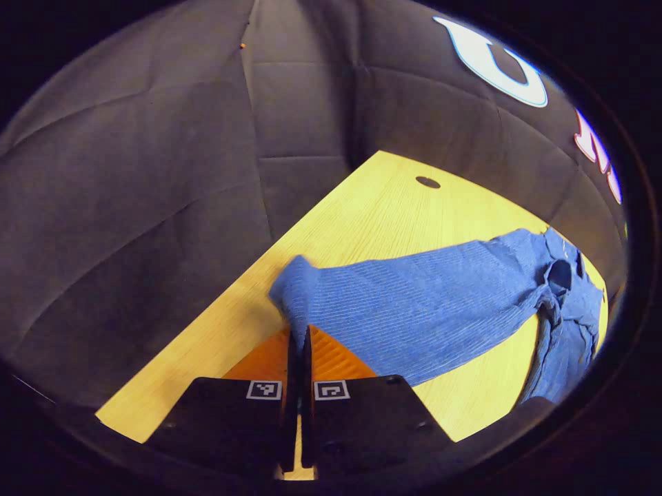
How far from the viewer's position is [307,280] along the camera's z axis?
184mm

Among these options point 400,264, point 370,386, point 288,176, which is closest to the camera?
point 370,386

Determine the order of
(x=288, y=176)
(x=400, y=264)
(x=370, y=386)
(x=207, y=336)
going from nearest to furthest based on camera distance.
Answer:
(x=370, y=386) → (x=207, y=336) → (x=400, y=264) → (x=288, y=176)

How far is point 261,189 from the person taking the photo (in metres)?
0.623

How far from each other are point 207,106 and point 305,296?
0.503 meters

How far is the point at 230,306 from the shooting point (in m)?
0.158

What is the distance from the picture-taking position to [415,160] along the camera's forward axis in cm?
54.9

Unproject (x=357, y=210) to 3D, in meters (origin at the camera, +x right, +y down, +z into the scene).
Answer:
(0.038, -0.059, 0.301)

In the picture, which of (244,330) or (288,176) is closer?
(244,330)

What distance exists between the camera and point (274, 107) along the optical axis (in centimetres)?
46.6

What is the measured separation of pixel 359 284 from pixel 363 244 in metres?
0.068

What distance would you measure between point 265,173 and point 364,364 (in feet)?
2.099

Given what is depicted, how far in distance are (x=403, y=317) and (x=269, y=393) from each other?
13.8 cm

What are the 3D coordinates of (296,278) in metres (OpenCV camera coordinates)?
(-0.028, 0.029, 0.180)

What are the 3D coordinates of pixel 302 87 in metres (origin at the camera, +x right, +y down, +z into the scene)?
(-0.053, -0.489, 0.435)

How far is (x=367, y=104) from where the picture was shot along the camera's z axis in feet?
1.554

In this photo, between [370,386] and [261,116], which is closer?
[370,386]

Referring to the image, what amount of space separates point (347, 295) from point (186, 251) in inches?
19.17

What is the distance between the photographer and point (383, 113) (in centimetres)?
47.9

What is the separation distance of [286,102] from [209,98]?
0.695 ft

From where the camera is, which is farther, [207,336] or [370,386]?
[207,336]

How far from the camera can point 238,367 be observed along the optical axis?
0.274 feet

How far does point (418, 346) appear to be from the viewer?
0.152m
